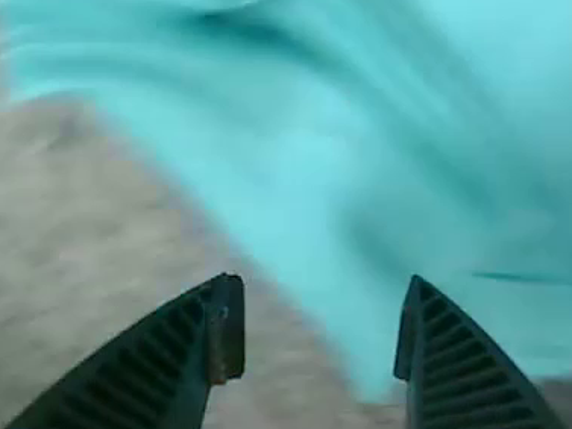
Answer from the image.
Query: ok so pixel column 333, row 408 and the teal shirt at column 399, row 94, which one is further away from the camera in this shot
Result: Pixel column 333, row 408.
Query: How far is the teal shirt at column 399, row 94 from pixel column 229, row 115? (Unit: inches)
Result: Roughly 2in.
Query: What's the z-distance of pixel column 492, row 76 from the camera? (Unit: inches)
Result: 7in, roughly.
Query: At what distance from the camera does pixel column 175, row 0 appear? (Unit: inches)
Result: Its depth is about 7in.
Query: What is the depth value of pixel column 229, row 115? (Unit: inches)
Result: 7in from the camera.
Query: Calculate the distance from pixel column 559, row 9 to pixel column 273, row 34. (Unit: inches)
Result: Looks like 3in.
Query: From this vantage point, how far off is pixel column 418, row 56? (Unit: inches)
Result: Its depth is about 7in.
